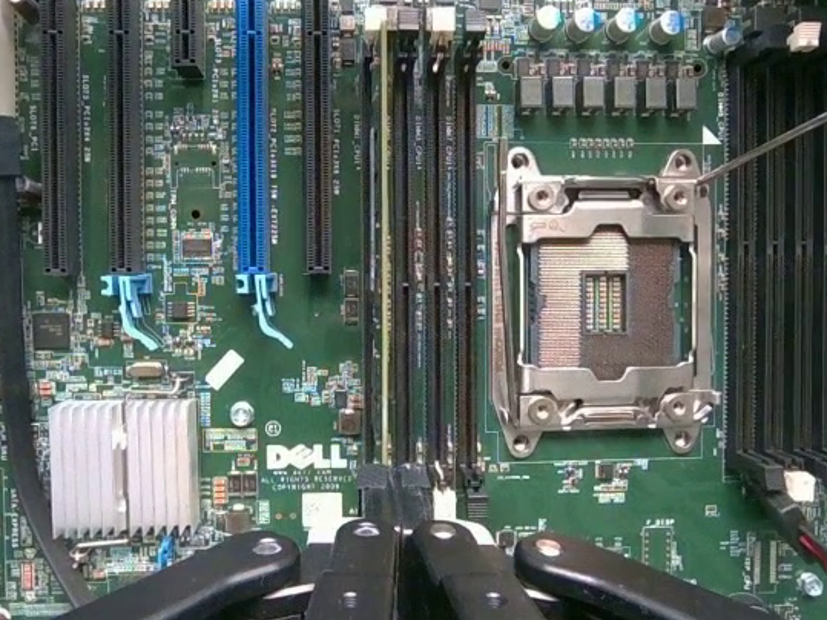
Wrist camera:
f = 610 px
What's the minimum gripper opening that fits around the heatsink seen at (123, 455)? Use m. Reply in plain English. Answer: About 0.045 m.
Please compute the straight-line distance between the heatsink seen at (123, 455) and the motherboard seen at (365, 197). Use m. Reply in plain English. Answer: It's about 0.112 m.
